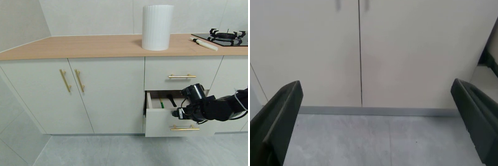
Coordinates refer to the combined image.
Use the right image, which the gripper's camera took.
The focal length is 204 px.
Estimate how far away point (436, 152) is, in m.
0.86
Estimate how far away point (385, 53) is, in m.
0.71
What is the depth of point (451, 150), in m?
0.86
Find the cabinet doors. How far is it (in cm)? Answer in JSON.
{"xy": [364, 36], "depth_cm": 66.5}
